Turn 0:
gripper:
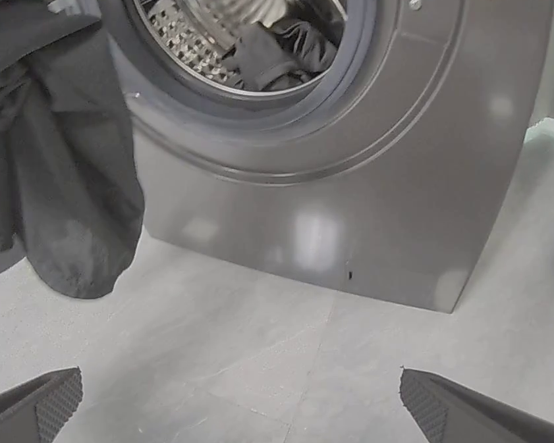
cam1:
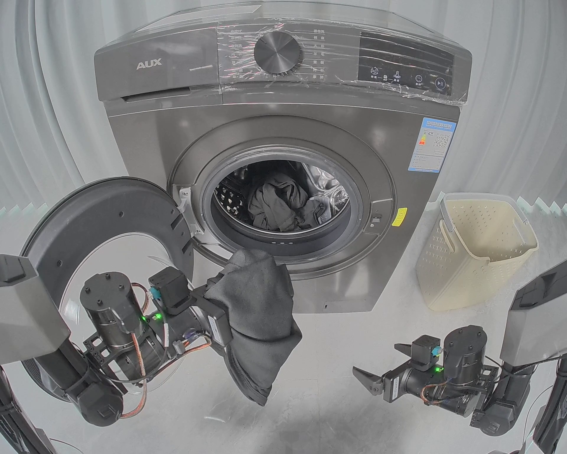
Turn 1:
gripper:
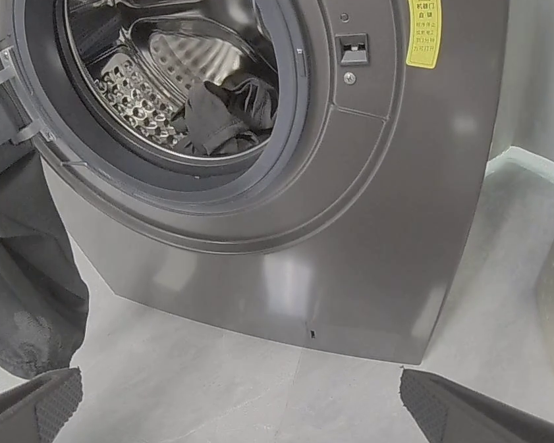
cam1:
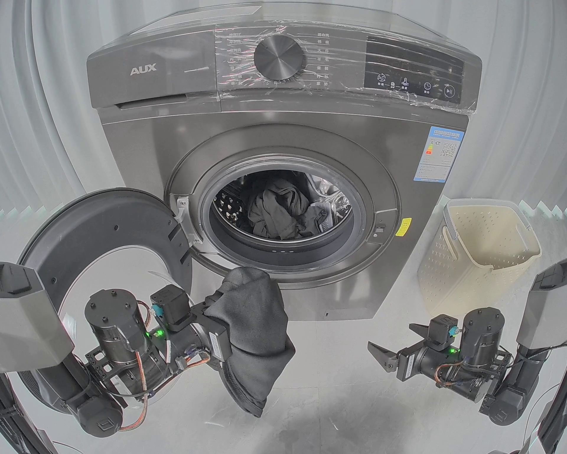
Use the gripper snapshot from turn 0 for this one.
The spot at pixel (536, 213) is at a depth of 23.6 inches.
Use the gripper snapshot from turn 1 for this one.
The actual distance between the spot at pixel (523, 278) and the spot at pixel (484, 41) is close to 21.6 inches.
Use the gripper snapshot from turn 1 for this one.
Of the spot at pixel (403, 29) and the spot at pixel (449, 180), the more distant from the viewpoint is the spot at pixel (449, 180).
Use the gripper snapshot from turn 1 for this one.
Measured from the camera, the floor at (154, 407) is 19.9 inches away.
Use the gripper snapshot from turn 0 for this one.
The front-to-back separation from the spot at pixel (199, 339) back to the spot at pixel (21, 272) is 6.9 inches.
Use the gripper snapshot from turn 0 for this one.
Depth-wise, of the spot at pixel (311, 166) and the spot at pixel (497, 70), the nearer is the spot at pixel (497, 70).
